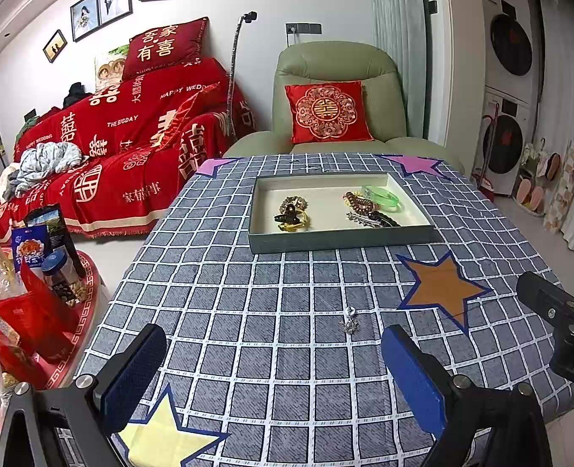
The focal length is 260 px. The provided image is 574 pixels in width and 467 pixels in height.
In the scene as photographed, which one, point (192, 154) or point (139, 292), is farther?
point (192, 154)

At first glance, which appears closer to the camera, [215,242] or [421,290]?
[421,290]

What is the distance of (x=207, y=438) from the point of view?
0.17 m

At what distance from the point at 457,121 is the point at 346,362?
1.50 m

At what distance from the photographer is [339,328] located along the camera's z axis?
10.63 inches

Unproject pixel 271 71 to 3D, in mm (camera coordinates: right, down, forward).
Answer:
(-99, -1202, 1658)

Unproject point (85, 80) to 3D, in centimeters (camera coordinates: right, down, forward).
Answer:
(-174.4, -141.3, 147.7)

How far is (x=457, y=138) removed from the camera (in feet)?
3.93

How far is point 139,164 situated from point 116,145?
2.297 feet

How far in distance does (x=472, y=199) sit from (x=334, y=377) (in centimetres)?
54.8

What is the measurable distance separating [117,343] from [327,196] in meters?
0.44

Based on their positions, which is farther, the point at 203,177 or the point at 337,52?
the point at 337,52

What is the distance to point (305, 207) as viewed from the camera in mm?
477

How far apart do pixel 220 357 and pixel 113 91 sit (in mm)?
2132

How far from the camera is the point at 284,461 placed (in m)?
0.15

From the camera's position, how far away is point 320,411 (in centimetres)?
19.4

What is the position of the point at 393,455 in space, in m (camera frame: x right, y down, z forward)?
(0.097, 0.188, 0.148)

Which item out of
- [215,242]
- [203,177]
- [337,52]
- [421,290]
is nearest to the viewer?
[421,290]

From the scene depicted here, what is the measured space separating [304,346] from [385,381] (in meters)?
0.09

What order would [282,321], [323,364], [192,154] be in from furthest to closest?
[192,154], [282,321], [323,364]

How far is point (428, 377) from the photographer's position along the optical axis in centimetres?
6.7

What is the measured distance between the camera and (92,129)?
1504 mm

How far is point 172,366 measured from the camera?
23.2 centimetres
